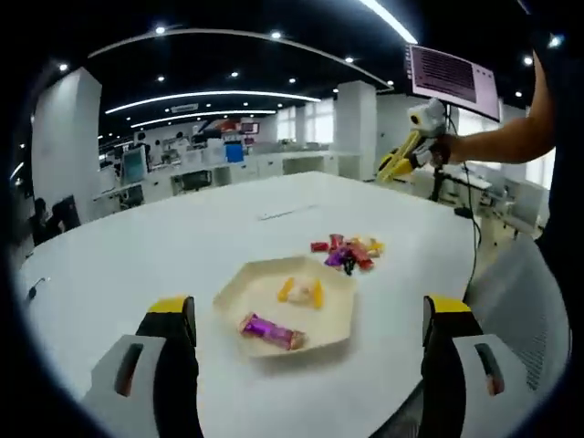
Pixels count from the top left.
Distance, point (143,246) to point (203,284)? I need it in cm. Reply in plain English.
In the real scene, point (143,246) and point (203,284) are separated by 30.9 centimetres, point to point.
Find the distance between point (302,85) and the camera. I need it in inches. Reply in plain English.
Along the camera's viewing axis, point (302,85) is 179.7 inches out.
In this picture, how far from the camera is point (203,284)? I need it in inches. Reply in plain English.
Point (203,284) is at a depth of 12.7 inches.
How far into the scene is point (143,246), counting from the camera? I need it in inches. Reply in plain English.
Point (143,246) sits 16.6 inches from the camera.
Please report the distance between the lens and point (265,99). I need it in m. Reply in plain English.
The z-distance from the camera to point (265,99) is 5.404 metres.
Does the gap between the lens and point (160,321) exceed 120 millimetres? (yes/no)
no
